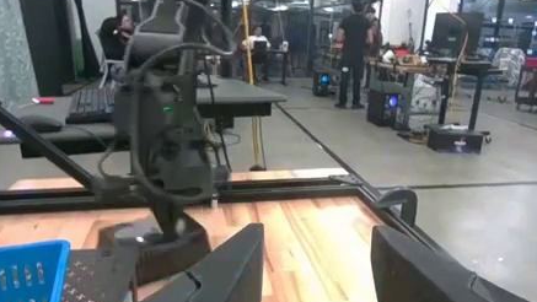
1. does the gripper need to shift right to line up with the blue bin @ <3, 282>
no
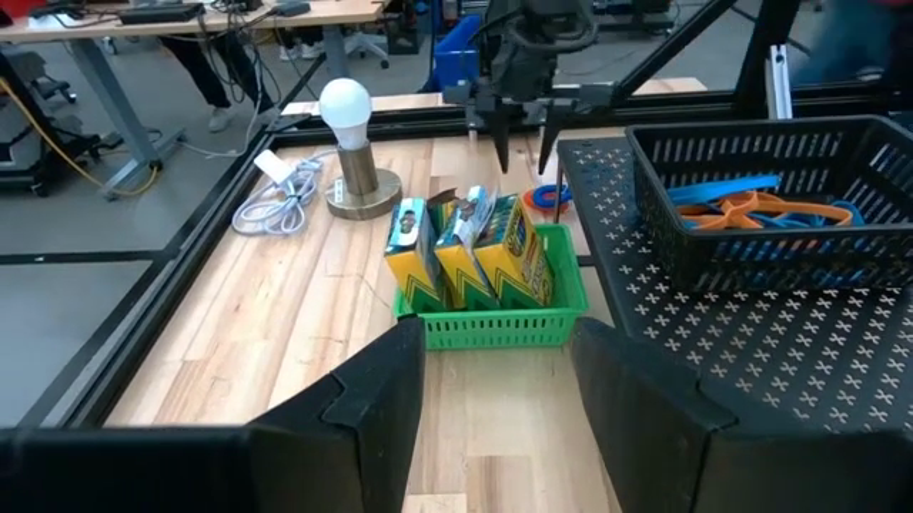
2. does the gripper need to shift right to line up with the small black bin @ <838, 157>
yes
